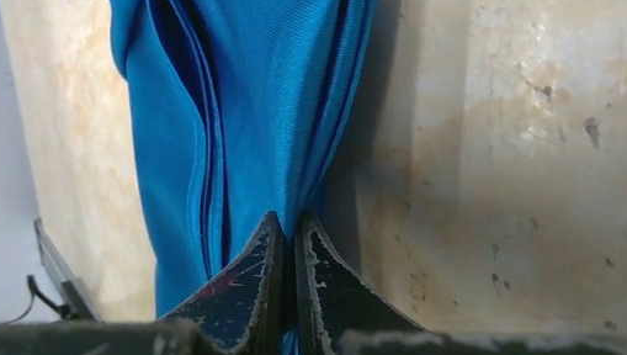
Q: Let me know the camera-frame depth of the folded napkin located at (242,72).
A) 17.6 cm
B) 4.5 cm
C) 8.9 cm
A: A)
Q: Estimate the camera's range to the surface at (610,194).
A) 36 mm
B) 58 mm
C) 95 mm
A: C)
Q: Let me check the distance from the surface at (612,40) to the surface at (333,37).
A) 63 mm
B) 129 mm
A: A)
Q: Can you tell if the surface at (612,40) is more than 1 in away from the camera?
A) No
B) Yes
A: B)
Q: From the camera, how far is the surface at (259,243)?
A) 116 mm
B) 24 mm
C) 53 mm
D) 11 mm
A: A)
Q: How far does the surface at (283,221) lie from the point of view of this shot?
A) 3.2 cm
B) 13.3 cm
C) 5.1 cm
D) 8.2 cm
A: B)
